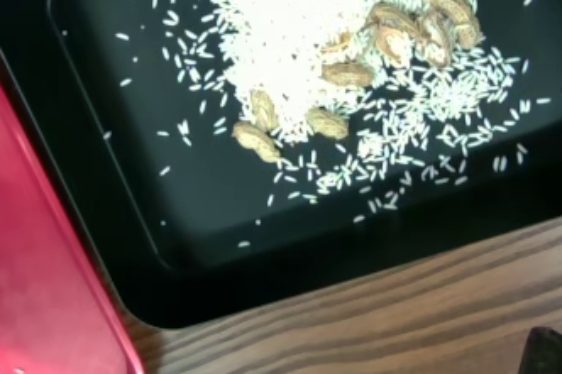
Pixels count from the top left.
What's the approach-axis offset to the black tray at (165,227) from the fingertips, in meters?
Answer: 0.177 meters.
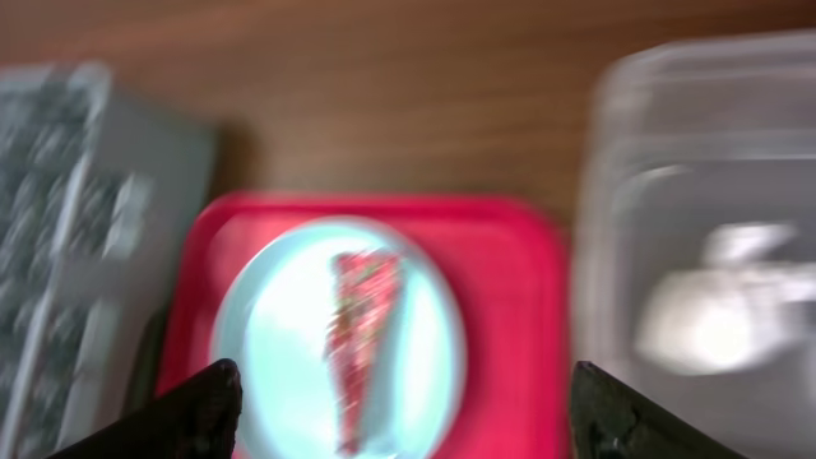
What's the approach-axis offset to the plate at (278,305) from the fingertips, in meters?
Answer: 0.189 meters.
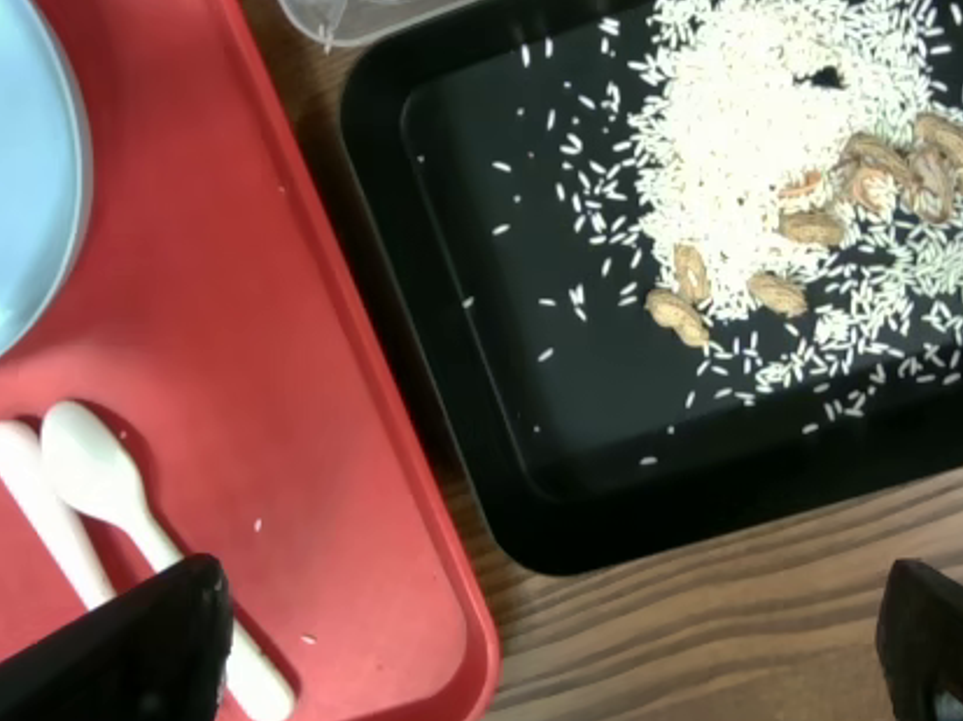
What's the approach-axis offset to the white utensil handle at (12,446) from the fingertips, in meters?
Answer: 0.175 meters.
